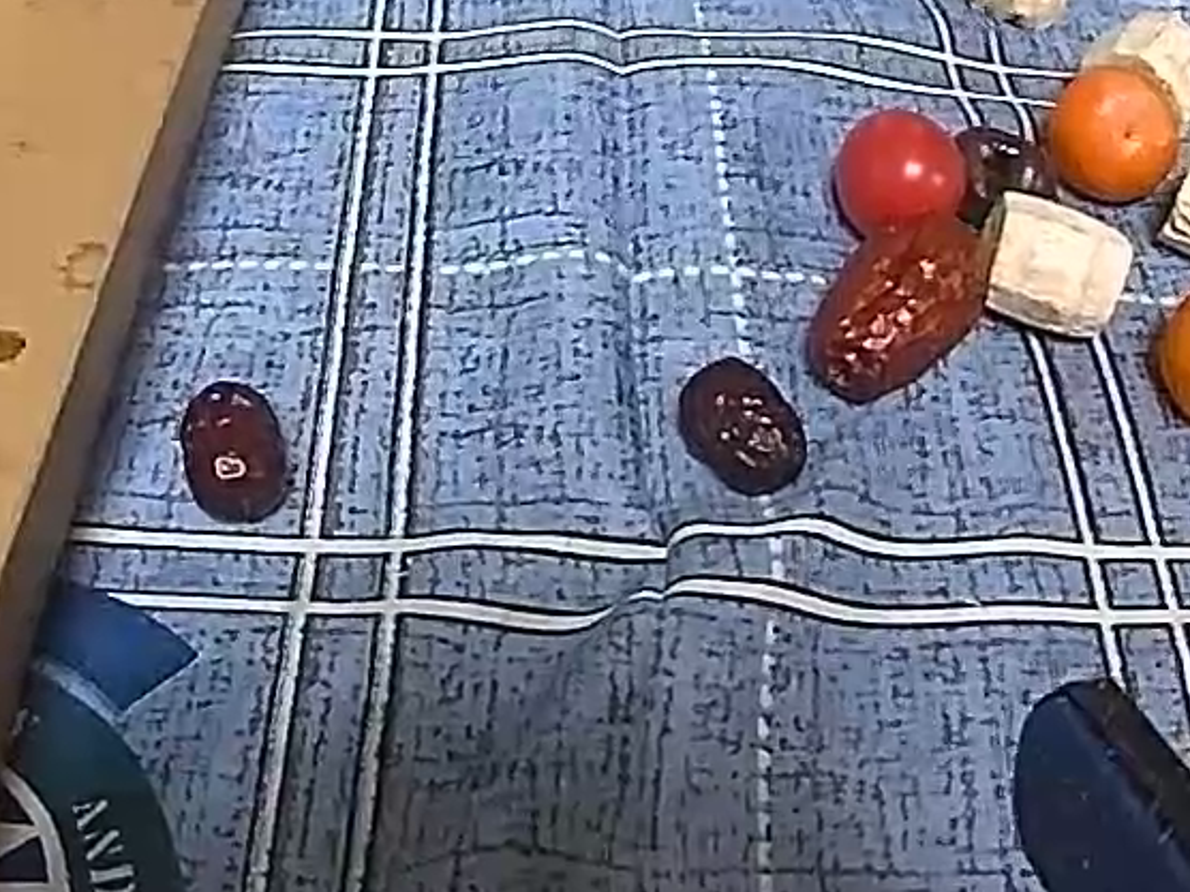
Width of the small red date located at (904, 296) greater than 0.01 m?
Yes

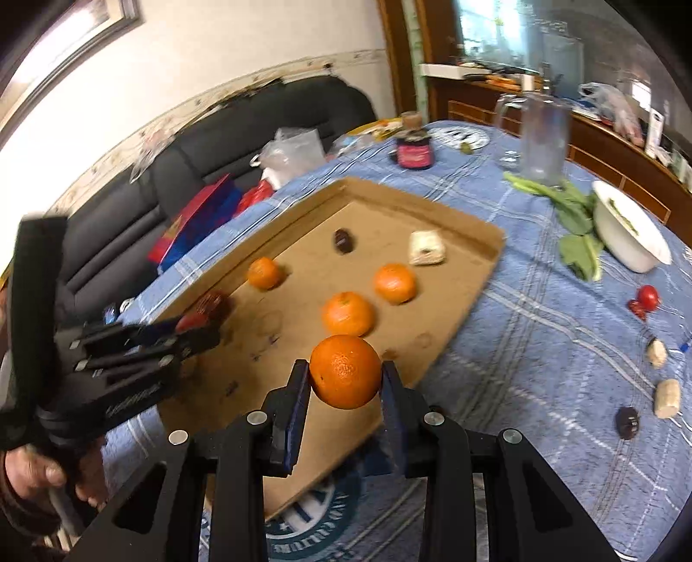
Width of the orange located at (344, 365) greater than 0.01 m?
Yes

